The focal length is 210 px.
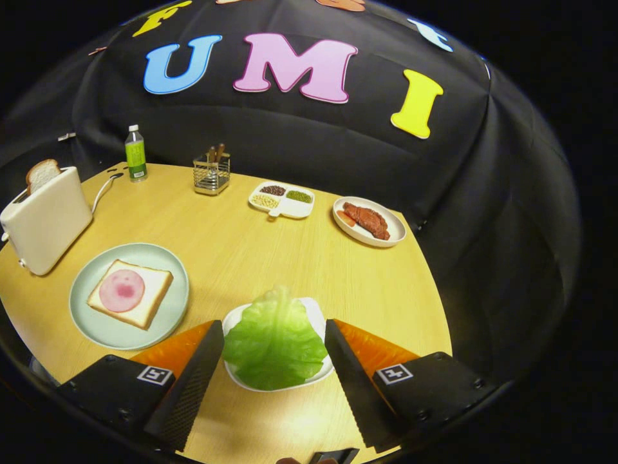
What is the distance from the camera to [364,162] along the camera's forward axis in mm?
656

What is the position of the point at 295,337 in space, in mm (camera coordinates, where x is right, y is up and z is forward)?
(-12, -141, 219)

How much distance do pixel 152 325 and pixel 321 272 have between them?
280 mm

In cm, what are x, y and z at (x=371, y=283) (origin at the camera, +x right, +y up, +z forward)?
(11.2, -10.3, 35.3)

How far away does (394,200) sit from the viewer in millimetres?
740

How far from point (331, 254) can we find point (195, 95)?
721mm

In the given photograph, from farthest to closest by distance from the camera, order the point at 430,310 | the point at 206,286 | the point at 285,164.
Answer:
the point at 285,164 → the point at 430,310 → the point at 206,286

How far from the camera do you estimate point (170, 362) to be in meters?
0.068

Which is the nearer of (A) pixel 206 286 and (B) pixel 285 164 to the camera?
(A) pixel 206 286

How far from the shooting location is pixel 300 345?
0.210 meters

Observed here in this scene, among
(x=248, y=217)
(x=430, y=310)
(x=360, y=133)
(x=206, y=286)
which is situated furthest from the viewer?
(x=360, y=133)

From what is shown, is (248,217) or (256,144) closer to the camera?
(248,217)

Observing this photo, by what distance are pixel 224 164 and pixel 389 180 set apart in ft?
1.776

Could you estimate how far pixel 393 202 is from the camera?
2.446ft

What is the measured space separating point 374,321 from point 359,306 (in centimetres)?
3.9

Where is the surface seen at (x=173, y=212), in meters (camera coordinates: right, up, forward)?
(-0.309, 0.056, 0.413)

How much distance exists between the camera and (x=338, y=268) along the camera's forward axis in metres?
0.373

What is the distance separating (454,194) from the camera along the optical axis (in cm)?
65.1

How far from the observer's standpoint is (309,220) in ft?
1.628

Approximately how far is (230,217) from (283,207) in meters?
0.128

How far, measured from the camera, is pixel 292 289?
0.311 metres

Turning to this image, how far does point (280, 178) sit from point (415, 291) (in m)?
0.574

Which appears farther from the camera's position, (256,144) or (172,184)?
(256,144)
